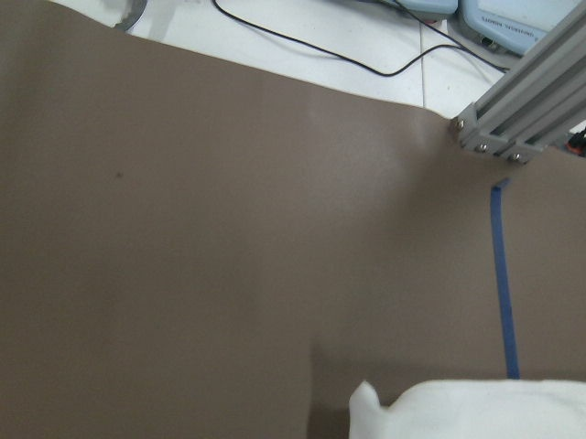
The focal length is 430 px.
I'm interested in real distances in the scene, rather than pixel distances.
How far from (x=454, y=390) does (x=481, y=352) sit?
0.036 m

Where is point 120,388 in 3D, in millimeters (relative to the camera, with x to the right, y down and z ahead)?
(-89, 86, 220)

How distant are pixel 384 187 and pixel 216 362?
0.561 feet

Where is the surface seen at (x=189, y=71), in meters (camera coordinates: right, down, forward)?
(-0.075, -0.109, 0.307)

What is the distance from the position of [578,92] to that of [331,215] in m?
0.186

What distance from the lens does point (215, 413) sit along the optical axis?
22.7 centimetres

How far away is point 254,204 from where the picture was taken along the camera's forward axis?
0.281 meters

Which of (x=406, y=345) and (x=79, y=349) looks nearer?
(x=79, y=349)

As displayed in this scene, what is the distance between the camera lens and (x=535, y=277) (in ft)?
1.063

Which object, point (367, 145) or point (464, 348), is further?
point (367, 145)

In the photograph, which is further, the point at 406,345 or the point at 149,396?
the point at 406,345

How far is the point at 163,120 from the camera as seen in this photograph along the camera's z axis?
28.6cm

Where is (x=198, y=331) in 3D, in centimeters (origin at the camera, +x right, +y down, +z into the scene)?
(-5.4, 6.2, 24.1)

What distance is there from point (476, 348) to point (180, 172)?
22.9 cm

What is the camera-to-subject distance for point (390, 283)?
0.941 ft

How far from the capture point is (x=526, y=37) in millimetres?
592

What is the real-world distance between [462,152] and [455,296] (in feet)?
0.411

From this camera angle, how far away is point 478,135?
1.101ft

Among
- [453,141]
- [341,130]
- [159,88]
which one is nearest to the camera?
[159,88]

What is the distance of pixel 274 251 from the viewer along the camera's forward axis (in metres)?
0.272

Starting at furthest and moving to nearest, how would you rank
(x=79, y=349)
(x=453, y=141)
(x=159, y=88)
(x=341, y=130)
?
(x=453, y=141)
(x=341, y=130)
(x=159, y=88)
(x=79, y=349)

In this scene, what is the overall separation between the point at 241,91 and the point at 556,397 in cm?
30.5

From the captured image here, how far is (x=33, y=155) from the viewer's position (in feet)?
0.829
